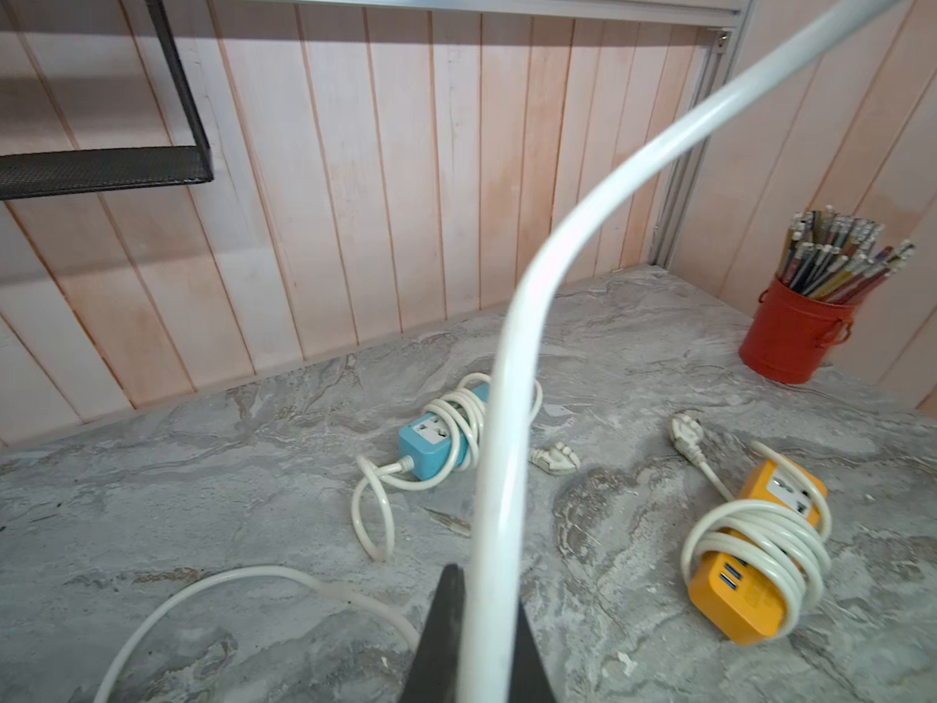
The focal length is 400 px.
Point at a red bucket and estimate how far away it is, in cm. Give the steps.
Pixel: (798, 327)
Edge pixels: (782, 382), (808, 298)
Apparent size = sqrt((808 - 782)^2 + (382 - 298)^2) = 88 px
Actual size: about 11.0 cm
Distance = focal length * actual size / apparent size = 400 * 11.0 / 88 = 50.0 cm
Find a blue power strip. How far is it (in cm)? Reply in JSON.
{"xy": [426, 441], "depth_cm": 36.3}
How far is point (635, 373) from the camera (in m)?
0.536
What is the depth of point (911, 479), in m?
0.423
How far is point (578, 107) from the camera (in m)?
0.580
